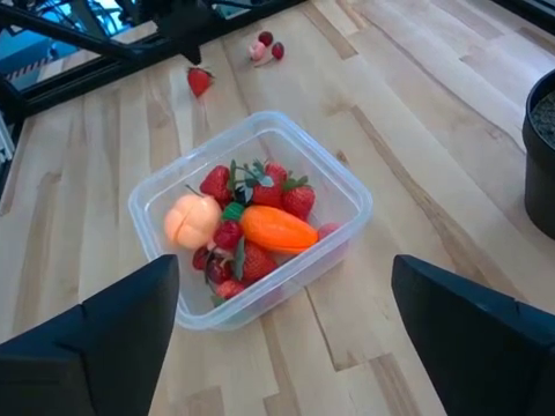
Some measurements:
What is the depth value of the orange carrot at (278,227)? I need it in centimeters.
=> 32 cm
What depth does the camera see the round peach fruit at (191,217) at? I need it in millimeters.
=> 338 mm
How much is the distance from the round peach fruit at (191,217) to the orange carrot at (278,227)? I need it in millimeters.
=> 81 mm
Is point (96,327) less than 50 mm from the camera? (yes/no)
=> no
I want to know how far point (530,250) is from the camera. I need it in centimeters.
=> 29 cm
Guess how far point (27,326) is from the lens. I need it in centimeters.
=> 36 cm
